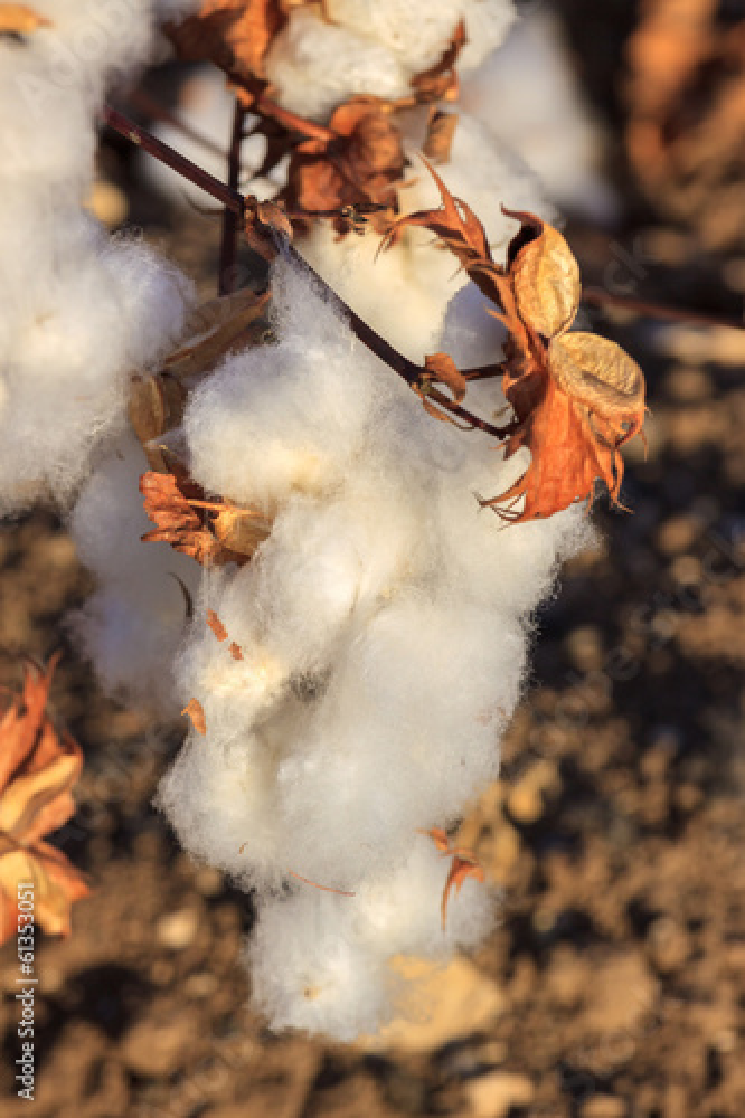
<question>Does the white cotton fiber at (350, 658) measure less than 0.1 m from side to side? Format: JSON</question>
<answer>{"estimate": true}</answer>
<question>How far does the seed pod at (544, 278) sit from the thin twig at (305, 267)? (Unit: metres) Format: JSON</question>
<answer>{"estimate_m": 0.037}</answer>
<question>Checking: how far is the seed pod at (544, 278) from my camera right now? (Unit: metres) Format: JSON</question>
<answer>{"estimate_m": 0.206}</answer>
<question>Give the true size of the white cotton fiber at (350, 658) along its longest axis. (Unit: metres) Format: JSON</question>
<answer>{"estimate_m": 0.121}</answer>
